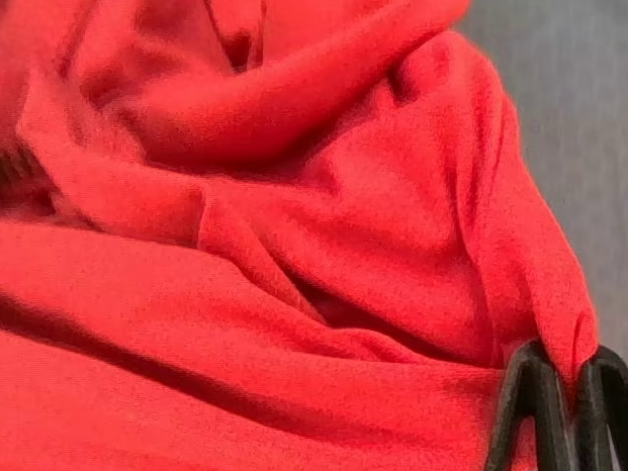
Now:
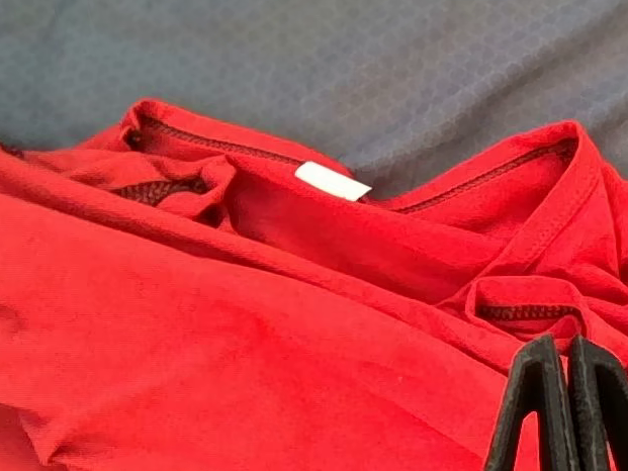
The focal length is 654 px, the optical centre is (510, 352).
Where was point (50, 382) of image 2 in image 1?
out of view
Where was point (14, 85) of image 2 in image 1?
out of view
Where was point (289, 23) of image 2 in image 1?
out of view
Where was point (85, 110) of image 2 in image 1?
out of view
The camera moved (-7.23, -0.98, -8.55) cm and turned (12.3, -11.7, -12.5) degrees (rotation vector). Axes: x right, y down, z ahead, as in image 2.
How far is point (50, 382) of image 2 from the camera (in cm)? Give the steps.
In image 1: out of view, so can't triangulate
Depth by eye ~ 23.5 cm
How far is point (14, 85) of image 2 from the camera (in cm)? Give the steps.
In image 1: out of view, so can't triangulate
Depth by eye ~ 30.9 cm
